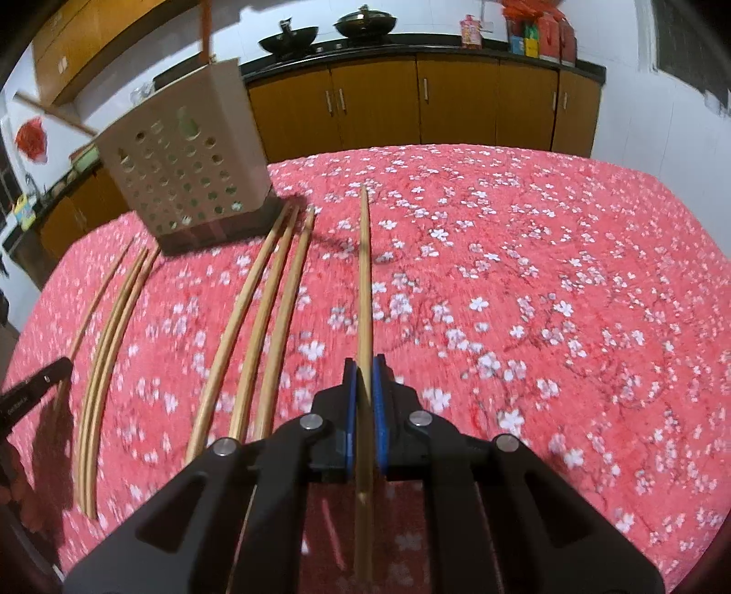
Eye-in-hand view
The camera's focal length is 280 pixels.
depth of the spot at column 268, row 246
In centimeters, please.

19.7 centimeters

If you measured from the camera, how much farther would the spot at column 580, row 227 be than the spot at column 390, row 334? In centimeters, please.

4.1 centimeters

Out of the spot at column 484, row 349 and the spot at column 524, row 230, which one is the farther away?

The spot at column 524, row 230

